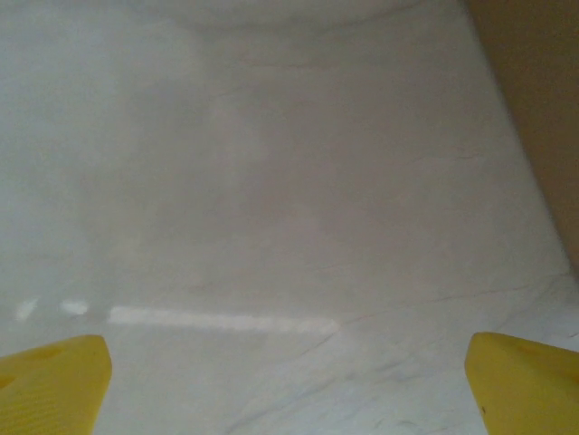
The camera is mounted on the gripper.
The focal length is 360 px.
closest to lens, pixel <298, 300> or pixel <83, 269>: pixel <83, 269>
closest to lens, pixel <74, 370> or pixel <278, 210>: pixel <74, 370>
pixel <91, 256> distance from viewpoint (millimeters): 140
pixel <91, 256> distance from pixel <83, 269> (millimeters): 7
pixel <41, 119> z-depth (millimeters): 123
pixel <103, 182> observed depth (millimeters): 134
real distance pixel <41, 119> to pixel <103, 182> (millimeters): 29
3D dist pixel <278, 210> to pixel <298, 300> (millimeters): 47
